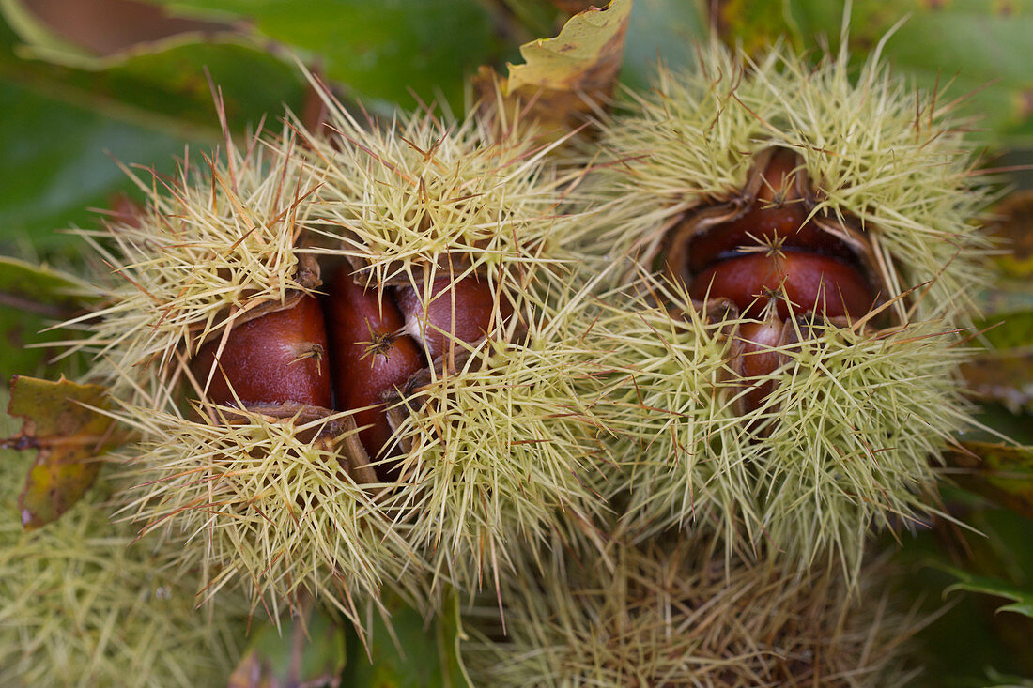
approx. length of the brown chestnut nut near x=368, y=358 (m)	0.028
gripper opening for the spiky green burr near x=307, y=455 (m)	0.069
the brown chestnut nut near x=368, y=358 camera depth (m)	0.124
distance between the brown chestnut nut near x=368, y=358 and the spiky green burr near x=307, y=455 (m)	0.015
